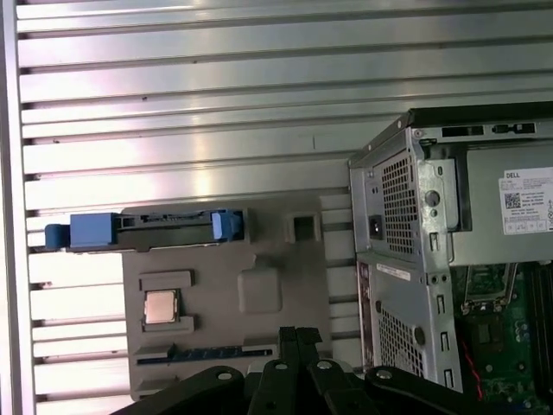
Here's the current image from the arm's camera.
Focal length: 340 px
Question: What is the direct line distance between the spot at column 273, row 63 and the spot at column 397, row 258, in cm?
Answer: 25.1 centimetres

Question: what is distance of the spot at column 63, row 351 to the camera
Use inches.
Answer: 14.5 inches

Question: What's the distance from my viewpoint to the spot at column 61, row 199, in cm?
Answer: 37.5 centimetres

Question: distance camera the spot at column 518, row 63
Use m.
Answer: 0.393 metres

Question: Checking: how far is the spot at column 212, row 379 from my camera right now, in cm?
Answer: 10.4 centimetres

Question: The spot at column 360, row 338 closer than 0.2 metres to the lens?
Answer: nope

